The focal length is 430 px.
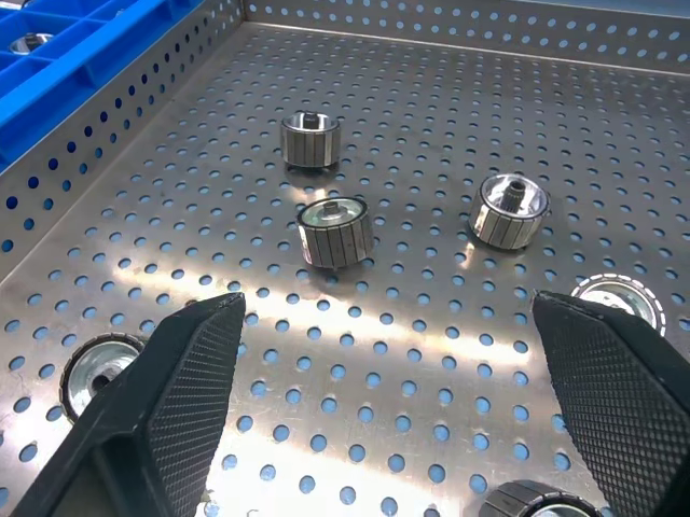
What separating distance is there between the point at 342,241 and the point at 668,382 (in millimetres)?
162

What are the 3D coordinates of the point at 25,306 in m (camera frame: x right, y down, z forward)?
(-0.163, 0.026, 0.220)

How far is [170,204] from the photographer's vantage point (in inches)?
10.89

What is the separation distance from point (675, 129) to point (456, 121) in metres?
0.166

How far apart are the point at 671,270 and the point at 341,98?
10.08 inches

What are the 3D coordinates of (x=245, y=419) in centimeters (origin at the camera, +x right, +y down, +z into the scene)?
(-4.0, 7.1, 18.6)

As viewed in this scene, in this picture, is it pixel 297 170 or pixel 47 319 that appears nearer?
pixel 47 319

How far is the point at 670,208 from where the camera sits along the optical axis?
270 mm

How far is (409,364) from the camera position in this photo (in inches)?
7.99

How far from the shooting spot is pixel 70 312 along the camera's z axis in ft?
0.723

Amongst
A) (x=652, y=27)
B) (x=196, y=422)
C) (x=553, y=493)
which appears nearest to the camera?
(x=196, y=422)

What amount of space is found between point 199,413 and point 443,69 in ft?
1.243

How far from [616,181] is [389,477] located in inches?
9.73

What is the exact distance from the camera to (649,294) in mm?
215

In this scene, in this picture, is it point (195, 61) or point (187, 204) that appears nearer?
point (187, 204)

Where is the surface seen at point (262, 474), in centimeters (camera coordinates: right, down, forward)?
(-3.1, 8.9, 17.3)

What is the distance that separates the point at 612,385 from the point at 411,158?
0.806 feet

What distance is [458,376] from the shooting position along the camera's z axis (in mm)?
199

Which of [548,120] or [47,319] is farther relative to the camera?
[548,120]

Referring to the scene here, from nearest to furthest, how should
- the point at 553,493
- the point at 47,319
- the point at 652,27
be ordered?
the point at 553,493
the point at 47,319
the point at 652,27

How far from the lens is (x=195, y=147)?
312 millimetres

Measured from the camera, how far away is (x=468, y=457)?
17.7 cm

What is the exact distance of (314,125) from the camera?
278 mm
